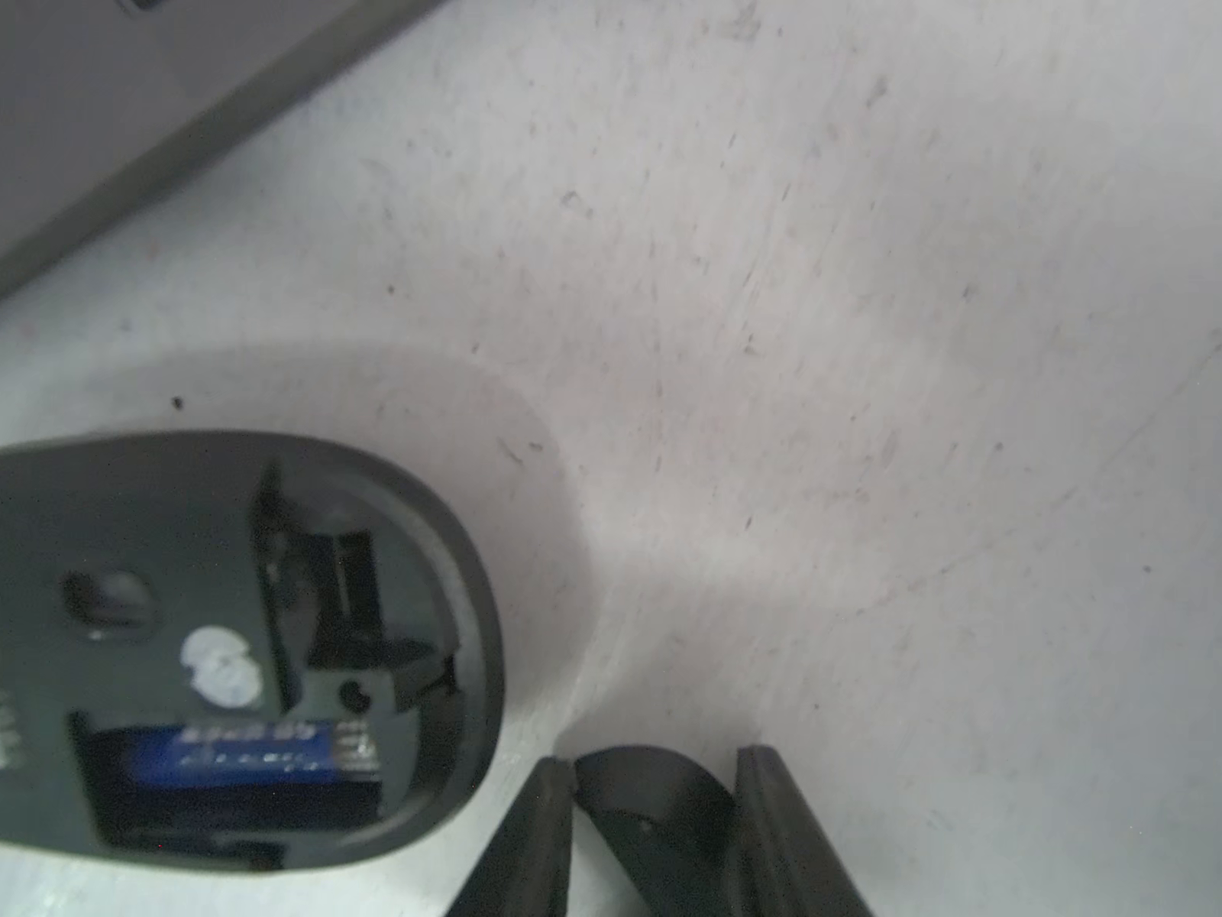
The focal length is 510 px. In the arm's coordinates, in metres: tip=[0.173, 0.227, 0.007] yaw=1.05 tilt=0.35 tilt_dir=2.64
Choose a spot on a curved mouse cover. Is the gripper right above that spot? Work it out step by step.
Curved mouse cover: pixel (644, 811)
Going straight down, the gripper lands at: (600, 765)
Error right in the image ≈ 0.008 m
Error up in the image ≈ -0.002 m
Image right, in the arm's axes = (cos(yaw), sin(yaw)) = (cos(1.05), sin(1.05)) = (0.498, 0.867)
Image up, in the arm's axes = (-sin(yaw), cos(yaw)) = (-0.867, 0.498)
Move = error right · image right + error up · image up = 0.008 · (0.498, 0.867) + (-0.002) · (-0.867, 0.498) = (0.006, 0.006) m
Target = tip + move = (0.173, 0.227) + (0.006, 0.006) = (0.179, 0.233) m
Length of the move = √(0.006² + 0.006²) = 0.008 m
Lined up (within 0.02 m)? 0.008 < 0.02, so yes
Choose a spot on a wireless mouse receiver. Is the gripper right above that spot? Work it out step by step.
Wireless mouse receiver: pixel (353, 575)
Going straight down, the gripper lands at: (600, 765)
Error right in the image ≈ -0.037 m
Error up in the image ≈ 0.038 m
Image right, in the arm's axes = (cos(yaw), sin(yaw)) = (cos(1.05), sin(1.05)) = (0.498, 0.867)
Image up, in the arm's axes = (-sin(yaw), cos(yaw)) = (-0.867, 0.498)
Move = error right · image right + error up · image up = -0.037 · (0.498, 0.867) + 0.038 · (-0.867, 0.498) = (-0.051, -0.013) m
Target = tip + move = (0.173, 0.227) + (-0.051, -0.013) = (0.122, 0.214) m
Length of the move = √((-0.051)² + (-0.013)²) = 0.053 m
Lined up (within 0.02 m)? 0.053 ≥ 0.02, so no
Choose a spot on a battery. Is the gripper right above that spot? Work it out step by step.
Battery: pixel (242, 755)
Going straight down, the gripper lands at: (600, 765)
Error right in the image ≈ -0.055 m
Error up in the image ≈ 0.011 m
Image right, in the arm's axes = (cos(yaw), sin(yaw)) = (cos(1.05), sin(1.05)) = (0.498, 0.867)
Image up, in the arm's axes = (-sin(yaw), cos(yaw)) = (-0.867, 0.498)
Move = error right · image right + error up · image up = -0.055 · (0.498, 0.867) + 0.011 · (-0.867, 0.498) = (-0.037, -0.042) m
Target = tip + move = (0.173, 0.227) + (-0.037, -0.042) = (0.136, 0.185) m
Length of the move = √((-0.037)² + (-0.042)²) = 0.056 m
Lined up (within 0.02 m)? 0.056 ≥ 0.02, so no
